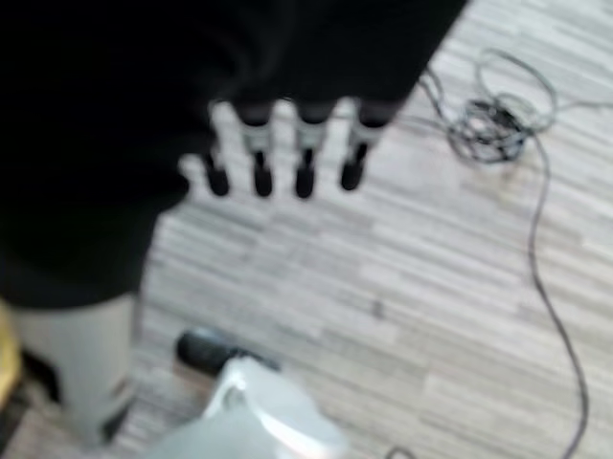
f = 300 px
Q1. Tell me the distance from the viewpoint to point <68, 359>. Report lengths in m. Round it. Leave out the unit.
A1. 0.08

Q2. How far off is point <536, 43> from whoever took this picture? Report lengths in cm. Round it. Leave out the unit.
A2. 101

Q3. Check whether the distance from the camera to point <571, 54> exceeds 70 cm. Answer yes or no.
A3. Yes.

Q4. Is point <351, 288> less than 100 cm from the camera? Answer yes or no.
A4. Yes.

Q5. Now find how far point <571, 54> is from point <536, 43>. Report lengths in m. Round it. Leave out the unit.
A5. 0.13

